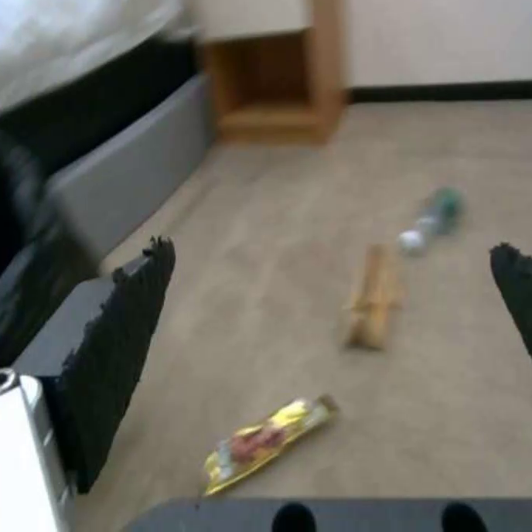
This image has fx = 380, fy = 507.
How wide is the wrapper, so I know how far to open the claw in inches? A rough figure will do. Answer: 2 inches.
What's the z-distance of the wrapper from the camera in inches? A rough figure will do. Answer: 21 inches.
